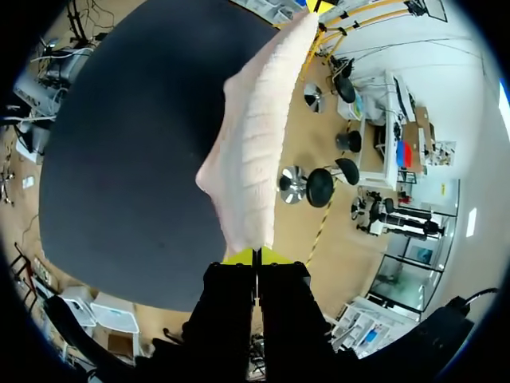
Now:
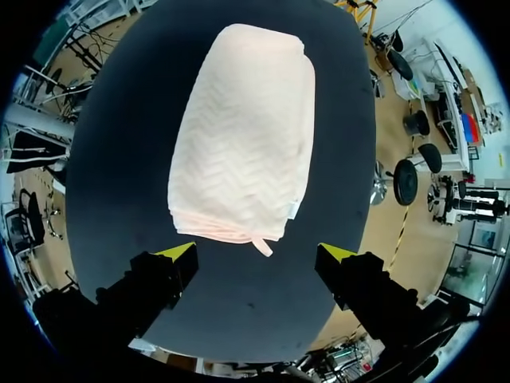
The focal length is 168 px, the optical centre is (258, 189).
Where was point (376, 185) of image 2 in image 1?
[292, 187]
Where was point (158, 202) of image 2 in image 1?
[114, 168]
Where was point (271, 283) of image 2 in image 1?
[173, 230]
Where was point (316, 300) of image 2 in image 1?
[205, 251]
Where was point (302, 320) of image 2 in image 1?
[197, 267]
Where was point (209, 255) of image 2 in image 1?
[138, 205]
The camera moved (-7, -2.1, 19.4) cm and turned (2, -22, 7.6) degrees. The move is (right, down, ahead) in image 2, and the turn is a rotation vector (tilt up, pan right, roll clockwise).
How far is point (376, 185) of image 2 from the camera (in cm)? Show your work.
In image 1: (292, 187)
Lens distortion: too large to triangulate
Depth by eye ≈ 107.2 cm
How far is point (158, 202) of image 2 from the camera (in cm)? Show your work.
In image 1: (114, 168)
Lens distortion: too large to triangulate
Depth by eye ≈ 23.6 cm
